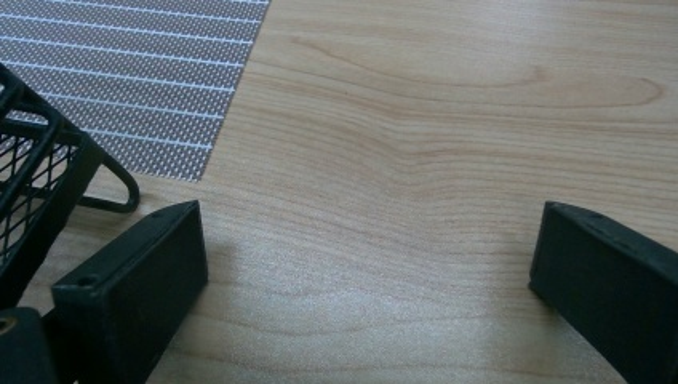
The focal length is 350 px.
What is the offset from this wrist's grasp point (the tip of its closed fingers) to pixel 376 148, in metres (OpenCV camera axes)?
(0.004, -0.023, 0.003)

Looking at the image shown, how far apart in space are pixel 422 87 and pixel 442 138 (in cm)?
2.3

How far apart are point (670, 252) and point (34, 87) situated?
0.629 ft

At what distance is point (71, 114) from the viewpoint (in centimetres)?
12.2

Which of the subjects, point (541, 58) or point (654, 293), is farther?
point (541, 58)

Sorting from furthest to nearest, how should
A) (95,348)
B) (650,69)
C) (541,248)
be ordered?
(650,69)
(541,248)
(95,348)

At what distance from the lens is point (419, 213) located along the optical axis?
10.5 centimetres

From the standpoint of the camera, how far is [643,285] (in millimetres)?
60

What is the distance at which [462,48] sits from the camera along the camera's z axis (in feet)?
0.447

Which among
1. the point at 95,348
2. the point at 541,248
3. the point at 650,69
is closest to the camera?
the point at 95,348

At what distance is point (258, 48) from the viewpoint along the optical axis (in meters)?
0.136

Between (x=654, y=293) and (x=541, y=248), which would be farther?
(x=541, y=248)

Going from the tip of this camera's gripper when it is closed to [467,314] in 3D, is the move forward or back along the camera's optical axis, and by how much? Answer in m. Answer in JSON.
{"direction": "back", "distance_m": 0.020}

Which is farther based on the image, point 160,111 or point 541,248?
point 160,111

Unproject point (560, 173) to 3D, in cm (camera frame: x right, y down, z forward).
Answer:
(7.2, -0.6, 11.2)

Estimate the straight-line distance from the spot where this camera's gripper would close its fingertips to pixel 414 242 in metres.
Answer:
0.019

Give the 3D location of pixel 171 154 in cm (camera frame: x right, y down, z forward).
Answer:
(-5.5, -1.3, 11.4)

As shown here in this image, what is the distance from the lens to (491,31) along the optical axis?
0.141 metres

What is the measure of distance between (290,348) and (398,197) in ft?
0.174

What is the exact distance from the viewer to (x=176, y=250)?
0.072 meters

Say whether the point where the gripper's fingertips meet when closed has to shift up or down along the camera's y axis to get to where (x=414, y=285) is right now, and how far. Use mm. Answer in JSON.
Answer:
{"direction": "down", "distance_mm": 17}

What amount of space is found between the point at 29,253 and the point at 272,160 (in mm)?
65

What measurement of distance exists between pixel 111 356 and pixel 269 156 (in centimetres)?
7.2

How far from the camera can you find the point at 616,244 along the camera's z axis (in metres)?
0.066

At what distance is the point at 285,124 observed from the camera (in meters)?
0.120

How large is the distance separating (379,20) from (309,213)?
0.091 meters

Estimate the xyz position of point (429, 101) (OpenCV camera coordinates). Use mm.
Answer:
(33, -33, 124)
